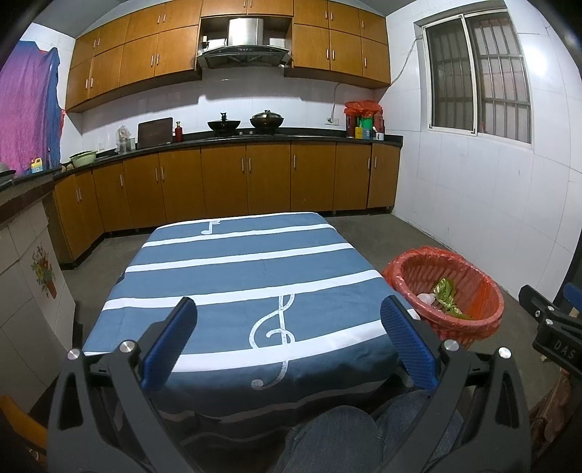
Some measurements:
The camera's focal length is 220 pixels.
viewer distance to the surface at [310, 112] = 218.3 cm
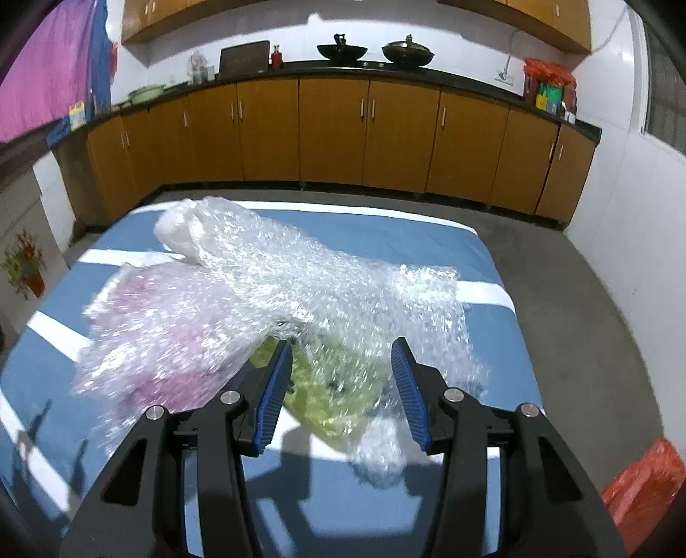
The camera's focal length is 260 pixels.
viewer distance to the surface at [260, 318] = 13.1 cm
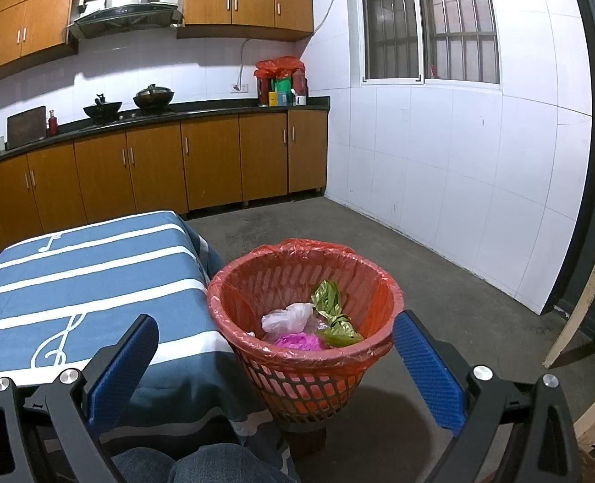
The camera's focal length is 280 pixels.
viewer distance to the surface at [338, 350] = 29.5 cm
